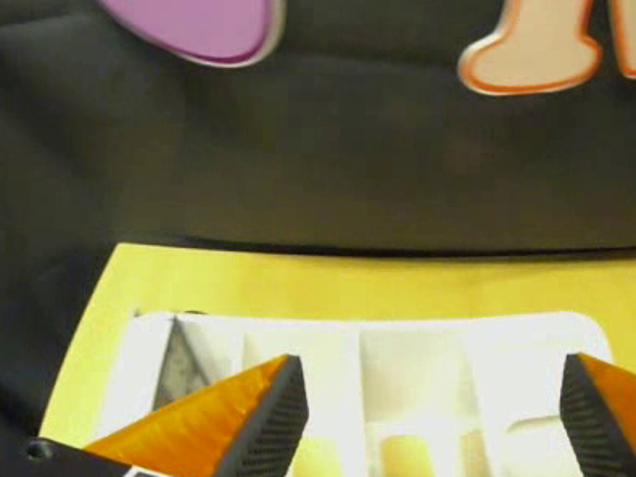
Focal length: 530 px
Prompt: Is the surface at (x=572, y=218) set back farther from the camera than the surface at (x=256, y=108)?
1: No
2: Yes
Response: 2

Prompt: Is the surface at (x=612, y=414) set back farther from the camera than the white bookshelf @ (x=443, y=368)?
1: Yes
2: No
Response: 2

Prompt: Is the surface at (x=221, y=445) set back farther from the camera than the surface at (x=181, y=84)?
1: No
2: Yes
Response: 1

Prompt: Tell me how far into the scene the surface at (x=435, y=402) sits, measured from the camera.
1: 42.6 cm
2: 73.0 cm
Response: 1

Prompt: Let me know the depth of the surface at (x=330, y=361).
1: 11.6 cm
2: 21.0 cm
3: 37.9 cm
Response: 3

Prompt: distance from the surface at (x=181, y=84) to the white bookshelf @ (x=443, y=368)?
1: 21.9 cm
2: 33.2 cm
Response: 2

